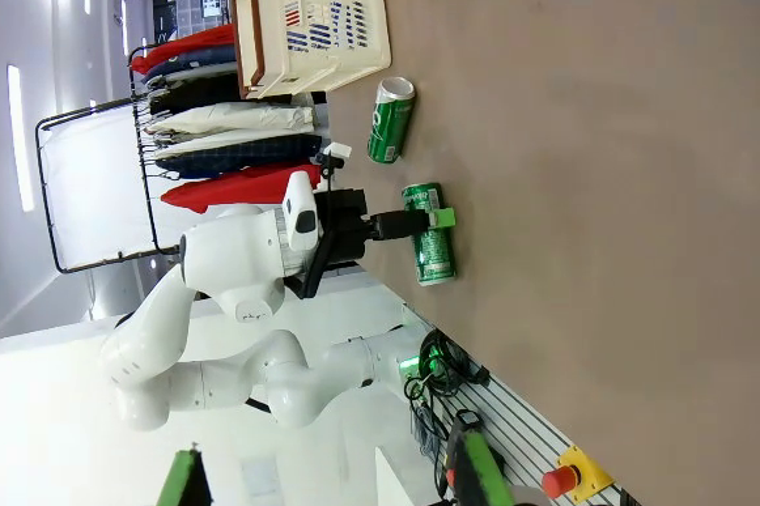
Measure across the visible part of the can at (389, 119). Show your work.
True span ≈ 4.9 cm
Edges: (373, 116), (407, 123)
Span in pixels = √((407 − 373)² + (123 − 116)²) = 35 px
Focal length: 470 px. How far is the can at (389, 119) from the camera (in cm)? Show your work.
Distance = focal length × true span ÷ span in pixels = 470 × 4.9 ÷ 35 = 65.8 cm
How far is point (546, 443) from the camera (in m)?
0.696
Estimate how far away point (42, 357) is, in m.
1.872
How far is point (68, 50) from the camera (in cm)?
365.6
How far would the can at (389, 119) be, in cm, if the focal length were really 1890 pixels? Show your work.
Distance = focal length × true span ÷ span in pixels = 1890 × 4.9 ÷ 35 = 264.6 cm
